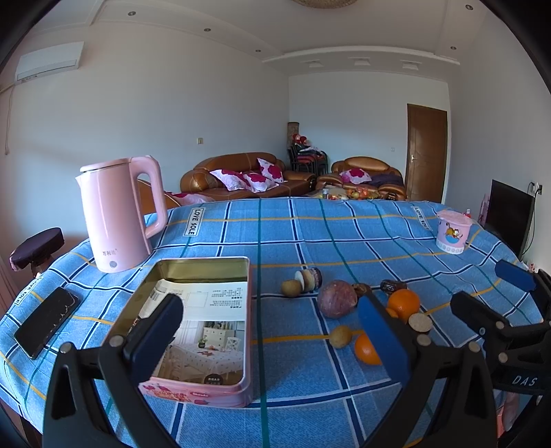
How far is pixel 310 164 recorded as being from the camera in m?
3.887

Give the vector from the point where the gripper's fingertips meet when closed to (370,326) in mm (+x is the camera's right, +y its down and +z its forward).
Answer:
(50, 10, -42)

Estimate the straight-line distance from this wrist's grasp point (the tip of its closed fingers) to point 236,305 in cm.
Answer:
16.1

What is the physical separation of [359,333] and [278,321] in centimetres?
10.2

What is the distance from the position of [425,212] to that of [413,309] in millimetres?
447

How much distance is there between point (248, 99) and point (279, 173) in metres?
1.508

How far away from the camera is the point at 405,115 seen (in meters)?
3.023

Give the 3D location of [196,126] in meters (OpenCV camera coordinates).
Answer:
(-0.991, -1.477, 2.470)

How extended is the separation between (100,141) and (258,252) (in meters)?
2.246

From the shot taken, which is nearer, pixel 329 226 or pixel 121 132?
pixel 329 226

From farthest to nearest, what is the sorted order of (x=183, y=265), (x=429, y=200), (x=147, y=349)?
(x=429, y=200), (x=183, y=265), (x=147, y=349)

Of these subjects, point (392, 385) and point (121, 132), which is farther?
point (121, 132)

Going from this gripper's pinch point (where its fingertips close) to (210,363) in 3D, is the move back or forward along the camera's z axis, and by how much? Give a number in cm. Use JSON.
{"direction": "forward", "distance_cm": 5.6}

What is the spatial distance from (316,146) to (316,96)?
1.182m

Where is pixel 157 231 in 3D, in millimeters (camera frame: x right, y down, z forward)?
(-235, -9, 400)

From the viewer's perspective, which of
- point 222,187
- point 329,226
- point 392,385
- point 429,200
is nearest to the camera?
point 392,385

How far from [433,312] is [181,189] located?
2.706 metres

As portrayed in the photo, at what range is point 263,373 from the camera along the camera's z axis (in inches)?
7.06

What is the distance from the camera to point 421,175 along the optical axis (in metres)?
3.301

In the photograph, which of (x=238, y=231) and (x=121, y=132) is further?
(x=121, y=132)

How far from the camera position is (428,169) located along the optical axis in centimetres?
317.4

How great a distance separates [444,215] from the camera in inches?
15.06

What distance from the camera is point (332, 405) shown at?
13.8cm

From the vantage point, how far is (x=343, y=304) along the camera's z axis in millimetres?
228

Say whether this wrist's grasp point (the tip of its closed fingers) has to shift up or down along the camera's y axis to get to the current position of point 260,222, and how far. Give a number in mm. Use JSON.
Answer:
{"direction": "up", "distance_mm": 66}

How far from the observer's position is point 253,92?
318.3cm

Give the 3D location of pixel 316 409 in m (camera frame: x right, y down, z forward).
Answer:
(0.043, 0.155, 0.137)
